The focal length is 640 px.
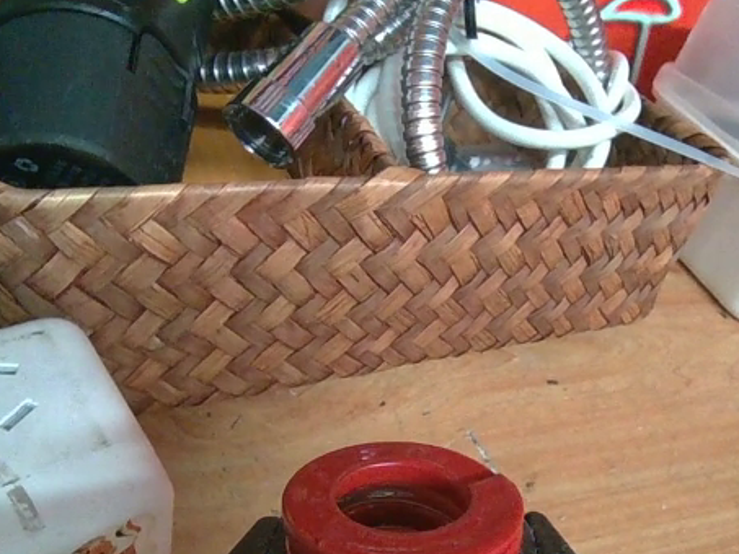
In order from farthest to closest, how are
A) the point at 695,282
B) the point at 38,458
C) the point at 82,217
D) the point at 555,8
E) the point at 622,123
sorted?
the point at 555,8
the point at 695,282
the point at 622,123
the point at 82,217
the point at 38,458

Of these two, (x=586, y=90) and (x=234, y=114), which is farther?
(x=586, y=90)

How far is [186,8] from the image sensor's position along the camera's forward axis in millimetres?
178

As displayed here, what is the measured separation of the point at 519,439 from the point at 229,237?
134 millimetres

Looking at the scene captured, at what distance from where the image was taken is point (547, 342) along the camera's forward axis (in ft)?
0.92

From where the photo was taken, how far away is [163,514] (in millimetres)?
133

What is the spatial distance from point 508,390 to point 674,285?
0.15 m

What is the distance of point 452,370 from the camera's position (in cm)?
25.3

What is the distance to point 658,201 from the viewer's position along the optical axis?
9.11 inches

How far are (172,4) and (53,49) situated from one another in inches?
1.42

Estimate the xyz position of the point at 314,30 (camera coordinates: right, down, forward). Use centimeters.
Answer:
(-1.6, -7.4, 19.7)

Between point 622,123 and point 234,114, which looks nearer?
point 234,114

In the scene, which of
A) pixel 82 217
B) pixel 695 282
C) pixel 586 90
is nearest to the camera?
pixel 82 217

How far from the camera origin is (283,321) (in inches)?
7.59

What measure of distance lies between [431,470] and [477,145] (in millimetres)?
187

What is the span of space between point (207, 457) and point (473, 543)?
0.15 meters

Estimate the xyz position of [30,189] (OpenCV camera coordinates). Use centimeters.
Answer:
(-7.4, -1.9, 14.3)

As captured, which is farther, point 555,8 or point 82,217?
point 555,8

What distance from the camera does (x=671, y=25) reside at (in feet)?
1.37

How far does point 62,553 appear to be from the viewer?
4.64 inches

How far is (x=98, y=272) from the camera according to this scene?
0.518 ft

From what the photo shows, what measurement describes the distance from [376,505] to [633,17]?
411mm

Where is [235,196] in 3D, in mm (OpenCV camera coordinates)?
(-33, -20, 160)
